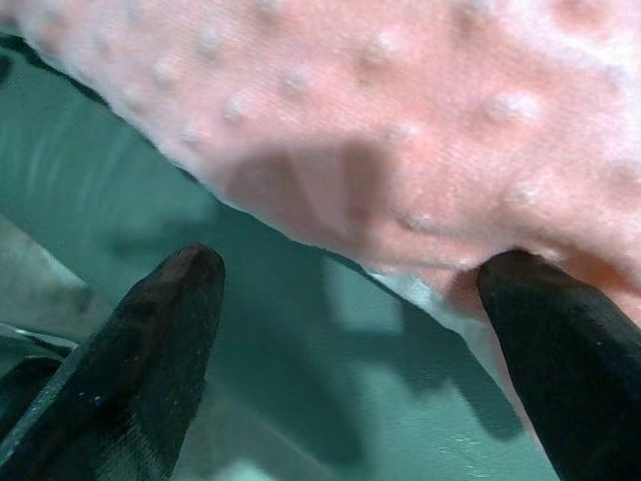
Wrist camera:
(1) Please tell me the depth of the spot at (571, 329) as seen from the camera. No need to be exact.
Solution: Somewhere near 7 cm.
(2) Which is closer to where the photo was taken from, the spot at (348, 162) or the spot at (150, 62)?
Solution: The spot at (348, 162) is in front.
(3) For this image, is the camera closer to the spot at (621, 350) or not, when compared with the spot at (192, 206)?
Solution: yes
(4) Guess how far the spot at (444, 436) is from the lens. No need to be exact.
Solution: About 16 cm.
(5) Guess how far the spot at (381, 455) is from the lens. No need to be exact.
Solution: 16 cm.
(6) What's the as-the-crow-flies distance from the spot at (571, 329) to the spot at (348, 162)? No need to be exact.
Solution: About 5 cm.
